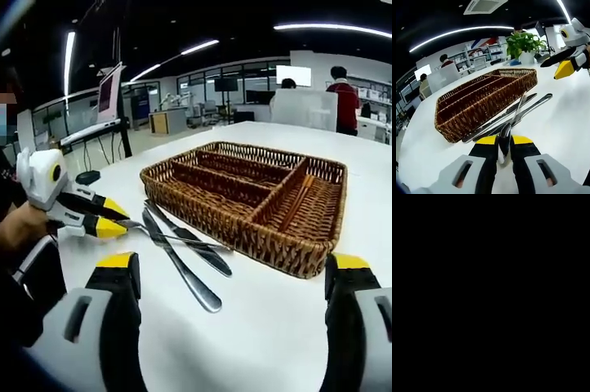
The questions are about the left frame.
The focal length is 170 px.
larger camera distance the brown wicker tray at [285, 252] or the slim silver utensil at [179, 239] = The slim silver utensil
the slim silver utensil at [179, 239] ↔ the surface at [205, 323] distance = 12.7 cm
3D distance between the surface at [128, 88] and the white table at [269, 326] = 681.6 cm
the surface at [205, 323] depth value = 12.9 cm
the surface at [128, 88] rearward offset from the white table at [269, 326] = 493.6 cm
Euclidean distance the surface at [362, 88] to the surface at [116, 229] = 477.8 cm
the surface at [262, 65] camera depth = 386.2 cm
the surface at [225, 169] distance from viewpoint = 39.1 cm
